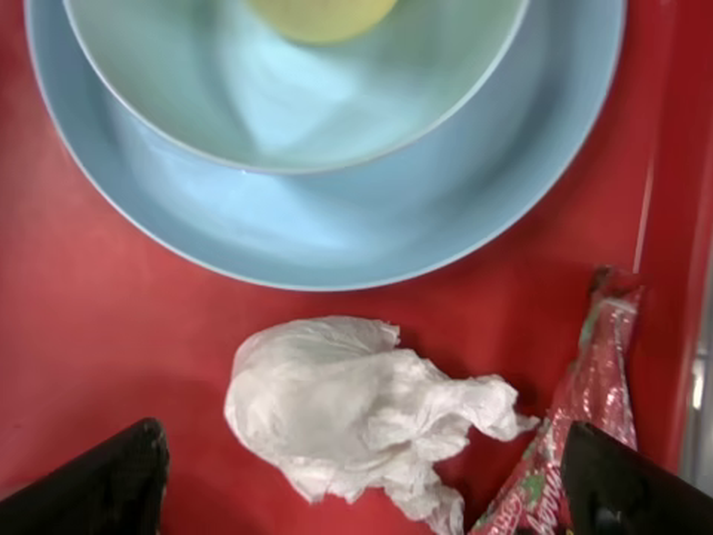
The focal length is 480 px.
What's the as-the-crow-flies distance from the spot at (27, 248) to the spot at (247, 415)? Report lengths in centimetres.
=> My estimate is 10.5 centimetres.
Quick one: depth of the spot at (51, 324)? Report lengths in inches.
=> Around 7.0 inches.
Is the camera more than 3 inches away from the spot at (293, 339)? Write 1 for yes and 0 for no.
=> 1
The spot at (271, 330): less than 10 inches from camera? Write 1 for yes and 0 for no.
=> 1
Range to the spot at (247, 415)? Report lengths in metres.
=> Depth: 0.152 metres.
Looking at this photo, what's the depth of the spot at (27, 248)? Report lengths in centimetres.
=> The camera is 17.7 centimetres from the spot at (27, 248).
